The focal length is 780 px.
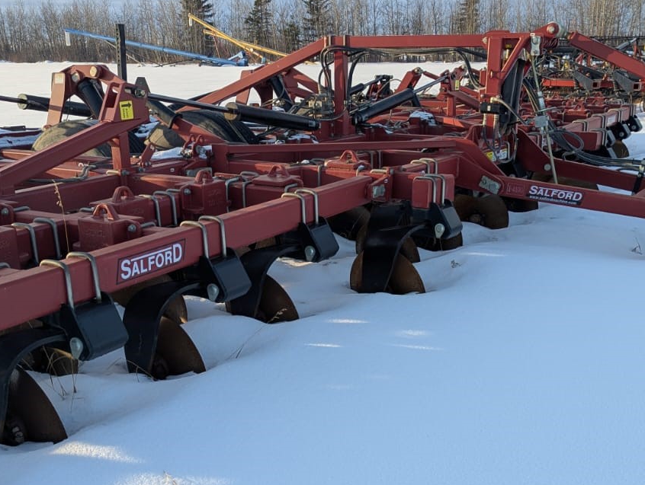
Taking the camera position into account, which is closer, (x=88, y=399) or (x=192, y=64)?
(x=88, y=399)

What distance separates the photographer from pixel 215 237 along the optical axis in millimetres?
3433

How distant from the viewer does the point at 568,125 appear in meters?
8.28

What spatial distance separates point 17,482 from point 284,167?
8.45ft

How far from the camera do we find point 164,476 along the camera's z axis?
2.44 meters

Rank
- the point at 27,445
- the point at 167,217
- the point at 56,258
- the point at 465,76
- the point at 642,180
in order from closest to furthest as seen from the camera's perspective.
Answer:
the point at 27,445 → the point at 56,258 → the point at 167,217 → the point at 642,180 → the point at 465,76

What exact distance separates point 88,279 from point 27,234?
1.62ft

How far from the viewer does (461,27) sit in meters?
49.0

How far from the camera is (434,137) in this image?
6092 mm

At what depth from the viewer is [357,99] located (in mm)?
9284

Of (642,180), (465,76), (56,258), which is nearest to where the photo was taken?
(56,258)

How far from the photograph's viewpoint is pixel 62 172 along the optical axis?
534cm

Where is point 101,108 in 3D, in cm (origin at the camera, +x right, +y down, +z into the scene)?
(-135, -82, 494)

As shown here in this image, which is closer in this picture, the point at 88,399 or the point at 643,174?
the point at 88,399

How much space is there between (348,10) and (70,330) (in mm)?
50249

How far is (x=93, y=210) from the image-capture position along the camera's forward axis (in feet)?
11.2

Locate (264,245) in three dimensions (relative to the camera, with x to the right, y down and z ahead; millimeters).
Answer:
(-332, 21, 4561)

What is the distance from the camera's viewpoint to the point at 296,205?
154 inches

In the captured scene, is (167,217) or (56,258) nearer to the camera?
(56,258)

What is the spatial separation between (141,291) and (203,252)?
368mm

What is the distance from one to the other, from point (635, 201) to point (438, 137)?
1.65m

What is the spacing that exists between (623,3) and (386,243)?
162 ft

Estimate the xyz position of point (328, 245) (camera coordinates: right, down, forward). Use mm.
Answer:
(31, 18, 4082)
